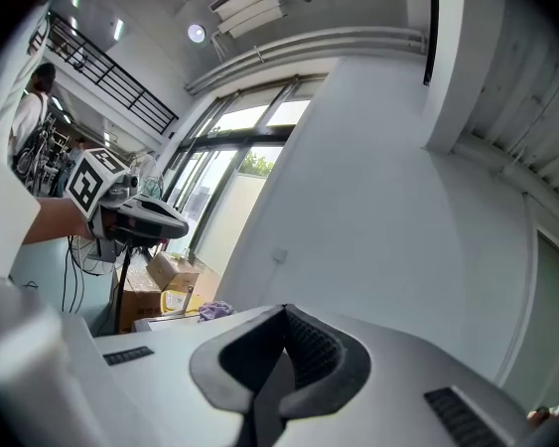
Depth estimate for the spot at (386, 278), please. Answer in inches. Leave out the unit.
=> 26.5
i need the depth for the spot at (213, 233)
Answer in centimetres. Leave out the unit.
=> 173.7
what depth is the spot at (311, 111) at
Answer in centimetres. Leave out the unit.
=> 132.7
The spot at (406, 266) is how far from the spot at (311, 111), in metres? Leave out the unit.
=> 1.589
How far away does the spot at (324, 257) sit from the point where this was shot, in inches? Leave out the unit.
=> 33.7
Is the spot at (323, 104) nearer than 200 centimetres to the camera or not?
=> yes
